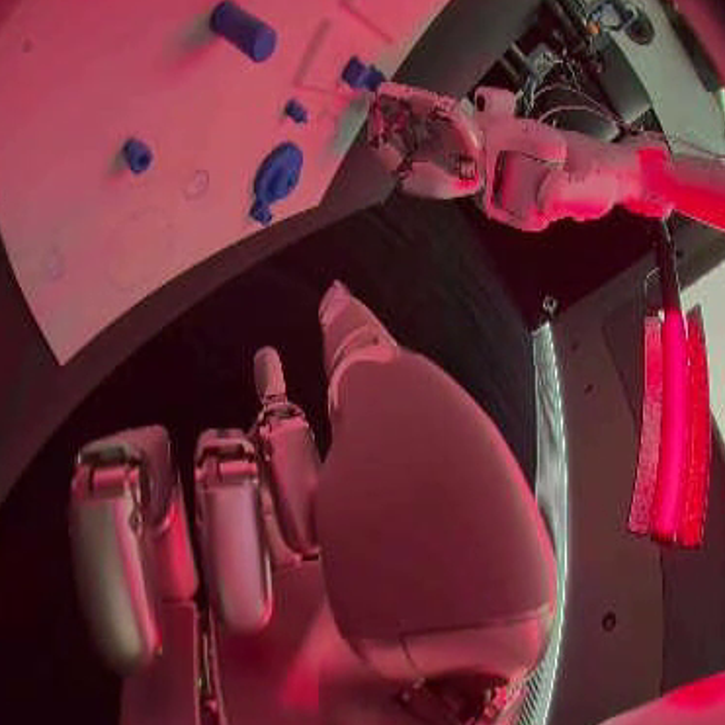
Which is nearer to us in this shot, the spot at (253, 186) or the spot at (307, 163)?
the spot at (253, 186)
Find the depth of the spot at (167, 206). In cm, please.
approx. 15.8 cm
Range to the spot at (245, 178) (cm)?
approx. 22.1 cm
